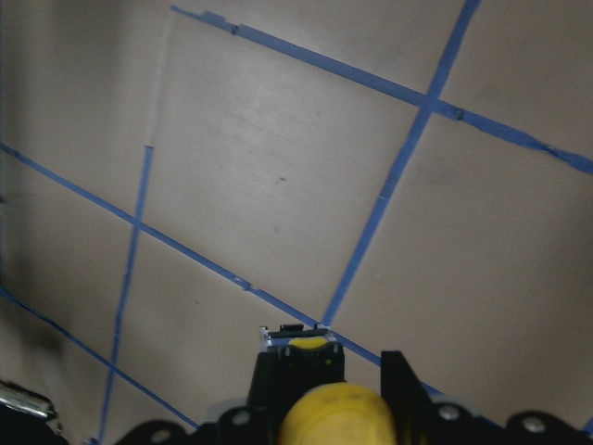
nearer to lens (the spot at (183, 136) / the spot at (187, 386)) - The spot at (183, 136).
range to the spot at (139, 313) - 55 centimeters.
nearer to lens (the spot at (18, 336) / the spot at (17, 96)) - The spot at (17, 96).
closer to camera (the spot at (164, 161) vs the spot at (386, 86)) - The spot at (386, 86).
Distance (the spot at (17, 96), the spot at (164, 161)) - 23 centimeters.
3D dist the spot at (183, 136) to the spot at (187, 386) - 33 centimeters.
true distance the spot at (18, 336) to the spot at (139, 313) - 31 centimeters.
